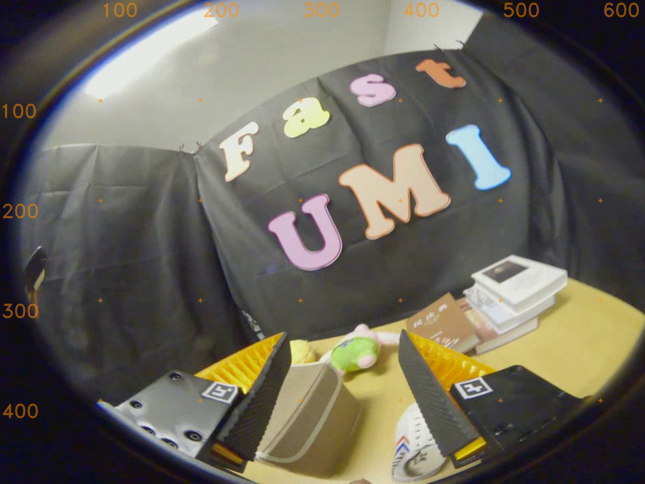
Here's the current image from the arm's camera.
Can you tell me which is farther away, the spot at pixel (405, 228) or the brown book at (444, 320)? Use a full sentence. Between the spot at pixel (405, 228) and the brown book at (444, 320), the object deeper in the scene is the spot at pixel (405, 228).
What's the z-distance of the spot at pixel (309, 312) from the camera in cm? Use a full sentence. Along the camera's viewing axis, the spot at pixel (309, 312) is 95.4 centimeters out.
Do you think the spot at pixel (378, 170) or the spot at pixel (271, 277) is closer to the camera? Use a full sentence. In this photo, of the spot at pixel (378, 170) and the spot at pixel (271, 277), the one closer to the camera is the spot at pixel (378, 170).
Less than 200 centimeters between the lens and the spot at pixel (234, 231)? Yes.
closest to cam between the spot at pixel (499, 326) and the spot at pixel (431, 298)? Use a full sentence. Out of the spot at pixel (499, 326) and the spot at pixel (431, 298), closest to the camera is the spot at pixel (499, 326).
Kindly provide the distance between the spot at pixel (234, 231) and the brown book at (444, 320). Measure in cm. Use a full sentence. Taking depth into account, the spot at pixel (234, 231) and the brown book at (444, 320) are 100.9 centimeters apart.
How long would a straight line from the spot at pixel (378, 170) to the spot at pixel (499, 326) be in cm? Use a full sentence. The real-world distance between the spot at pixel (378, 170) and the spot at pixel (499, 326) is approximately 71.5 centimeters.
